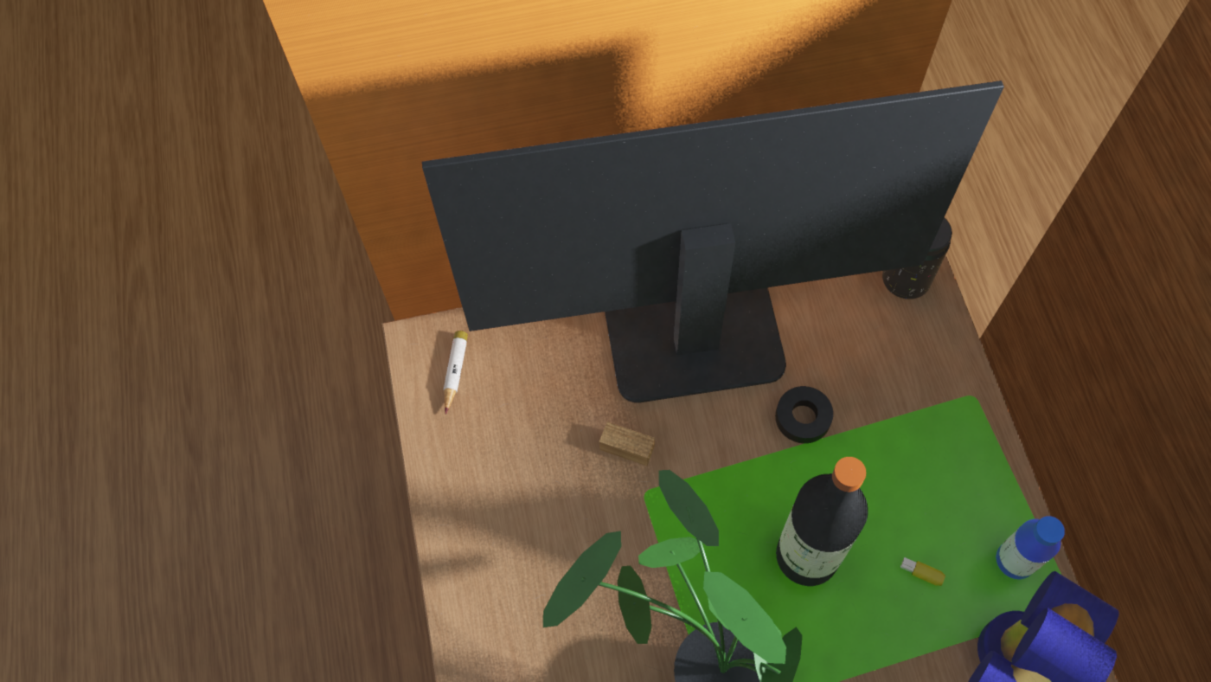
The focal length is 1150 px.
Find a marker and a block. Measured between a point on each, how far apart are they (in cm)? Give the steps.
Marker: at (454, 367), depth ≈ 148.5 cm
Block: at (626, 443), depth ≈ 142.2 cm
Difference in the image plane ≈ 23.9 cm
Depth difference = 148.5 - 142.2 = 6.3 cm
Distance = sqrt(difference in the image plane^2 + depth difference^2) = sqrt(23.9^2 + 6.3^2) = 24.7 cm
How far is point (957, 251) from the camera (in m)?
2.612
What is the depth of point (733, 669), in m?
1.238
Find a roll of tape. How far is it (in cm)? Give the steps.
Position in the image: (810, 402)
Edge pixels: (795, 441), (813, 388)
Size in the image = sqrt((813 - 795)^2 + (441 - 388)^2) = 56 px
Real size ≈ 7.4 cm
Depth = focal length * real size / size in the image = 1150 * 7.4 / 56 = 152.0 cm
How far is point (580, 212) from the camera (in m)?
1.201
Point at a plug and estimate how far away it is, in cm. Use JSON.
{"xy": [924, 571], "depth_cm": 136.2}
